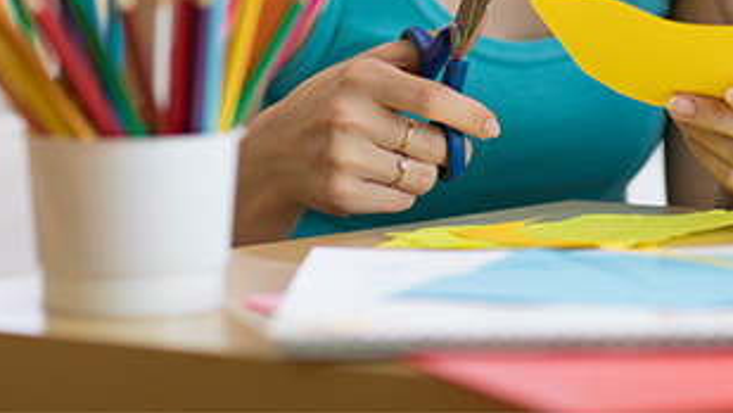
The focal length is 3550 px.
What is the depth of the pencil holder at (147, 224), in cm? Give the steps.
Endpoints: (33, 224), (233, 224)
Physical size ≈ 7.5 cm
Size in pixels = 233 − 33 = 200 px
Depth = focal length × physical size ÷ size in pixels = 3550 × 7.5 ÷ 200 = 133.1 cm
